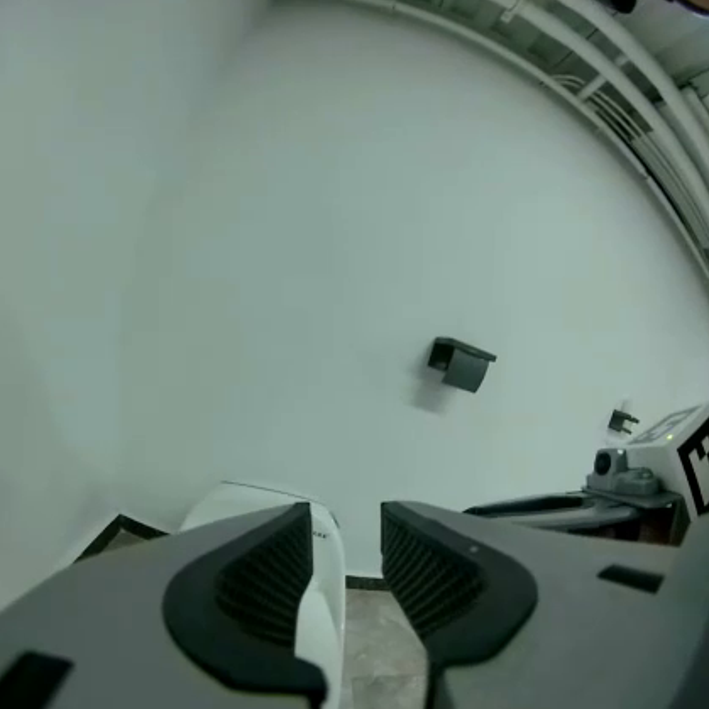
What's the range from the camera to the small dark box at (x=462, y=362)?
approximately 71.2cm

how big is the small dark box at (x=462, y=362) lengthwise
approximately 18.3cm

